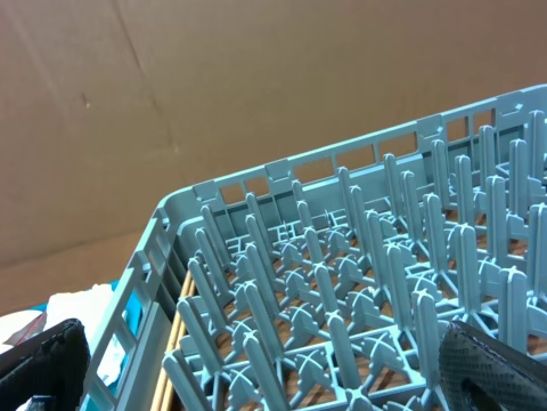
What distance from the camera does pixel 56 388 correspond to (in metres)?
0.081

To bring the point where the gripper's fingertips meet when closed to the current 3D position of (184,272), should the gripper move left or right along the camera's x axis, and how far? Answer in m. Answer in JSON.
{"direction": "left", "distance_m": 0.104}

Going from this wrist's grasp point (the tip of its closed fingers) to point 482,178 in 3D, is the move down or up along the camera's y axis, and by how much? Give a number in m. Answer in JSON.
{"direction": "up", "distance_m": 0.065}

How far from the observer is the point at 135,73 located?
0.538m

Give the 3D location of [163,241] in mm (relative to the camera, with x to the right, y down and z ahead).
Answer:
(-125, 41, 417)

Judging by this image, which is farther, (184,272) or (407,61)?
(407,61)

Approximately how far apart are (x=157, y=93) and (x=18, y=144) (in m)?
0.244

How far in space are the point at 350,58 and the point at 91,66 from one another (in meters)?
0.380

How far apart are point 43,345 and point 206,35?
1.718ft

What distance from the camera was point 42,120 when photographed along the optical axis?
560 millimetres

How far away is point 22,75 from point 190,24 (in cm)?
26.4

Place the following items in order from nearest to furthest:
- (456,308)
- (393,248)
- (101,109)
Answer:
1. (393,248)
2. (456,308)
3. (101,109)

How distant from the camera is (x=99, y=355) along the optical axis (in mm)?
242

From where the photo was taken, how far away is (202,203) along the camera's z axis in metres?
0.471

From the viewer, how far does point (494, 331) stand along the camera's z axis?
0.271m

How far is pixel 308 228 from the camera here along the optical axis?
0.359 m

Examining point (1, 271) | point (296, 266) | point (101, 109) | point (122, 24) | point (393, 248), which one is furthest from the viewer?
point (1, 271)

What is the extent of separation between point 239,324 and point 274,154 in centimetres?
33.7

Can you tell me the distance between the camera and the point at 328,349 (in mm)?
289

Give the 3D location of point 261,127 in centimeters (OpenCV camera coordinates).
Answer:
(-1.9, -12.2, 57.9)

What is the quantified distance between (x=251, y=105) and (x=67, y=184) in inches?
13.15

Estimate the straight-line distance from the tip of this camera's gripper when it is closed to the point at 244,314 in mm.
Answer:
295

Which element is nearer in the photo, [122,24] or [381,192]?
[381,192]

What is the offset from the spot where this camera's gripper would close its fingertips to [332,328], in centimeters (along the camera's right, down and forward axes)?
(3.7, 3.7, 12.3)

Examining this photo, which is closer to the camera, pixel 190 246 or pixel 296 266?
pixel 296 266

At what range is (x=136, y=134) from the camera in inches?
22.66

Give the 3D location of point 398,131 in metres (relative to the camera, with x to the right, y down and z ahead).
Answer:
(0.146, -0.086, 0.438)
